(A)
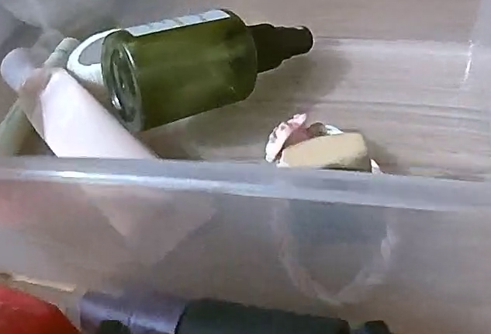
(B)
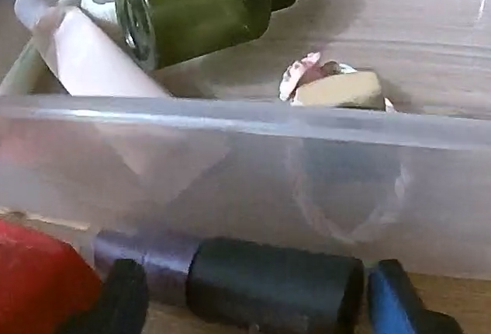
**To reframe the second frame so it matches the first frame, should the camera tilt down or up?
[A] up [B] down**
A

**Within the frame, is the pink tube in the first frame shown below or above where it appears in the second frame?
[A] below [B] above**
A

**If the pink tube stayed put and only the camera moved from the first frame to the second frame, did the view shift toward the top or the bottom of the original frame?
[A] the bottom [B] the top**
A

